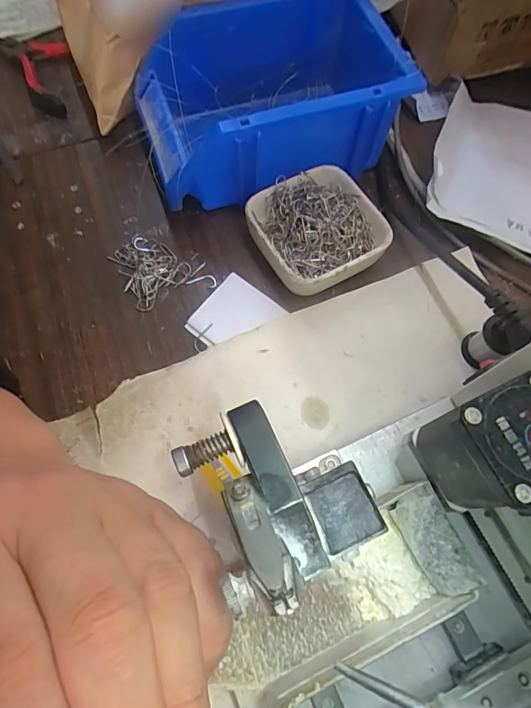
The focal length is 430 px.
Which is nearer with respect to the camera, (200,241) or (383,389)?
(383,389)

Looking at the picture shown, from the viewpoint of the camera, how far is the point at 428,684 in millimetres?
207

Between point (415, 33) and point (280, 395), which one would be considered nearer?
point (280, 395)

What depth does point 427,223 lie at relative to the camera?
325 mm

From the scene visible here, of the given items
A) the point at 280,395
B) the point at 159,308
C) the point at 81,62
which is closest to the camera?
the point at 280,395

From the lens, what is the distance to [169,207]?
0.983 ft

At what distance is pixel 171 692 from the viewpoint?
10.6 centimetres

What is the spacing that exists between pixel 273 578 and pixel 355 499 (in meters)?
0.040

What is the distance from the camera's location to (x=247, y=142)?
0.271m

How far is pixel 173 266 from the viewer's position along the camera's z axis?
1.018 ft

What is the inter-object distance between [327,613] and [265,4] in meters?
0.395

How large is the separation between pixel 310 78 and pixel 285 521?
0.372 metres

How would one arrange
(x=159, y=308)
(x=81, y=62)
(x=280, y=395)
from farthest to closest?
1. (x=81, y=62)
2. (x=159, y=308)
3. (x=280, y=395)

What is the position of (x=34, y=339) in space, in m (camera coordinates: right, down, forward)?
(-0.155, -0.010, 0.287)

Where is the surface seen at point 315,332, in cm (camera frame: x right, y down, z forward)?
(3.4, -1.5, 29.1)

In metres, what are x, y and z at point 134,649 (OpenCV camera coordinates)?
(-0.029, 0.066, 0.096)

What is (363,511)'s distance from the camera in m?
0.136

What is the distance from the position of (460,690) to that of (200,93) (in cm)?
40.0

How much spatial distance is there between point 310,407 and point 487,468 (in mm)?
126

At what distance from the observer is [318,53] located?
348mm

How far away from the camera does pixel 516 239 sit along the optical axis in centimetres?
31.2

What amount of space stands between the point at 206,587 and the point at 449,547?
0.128 m

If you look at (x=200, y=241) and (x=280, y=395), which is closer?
(x=280, y=395)
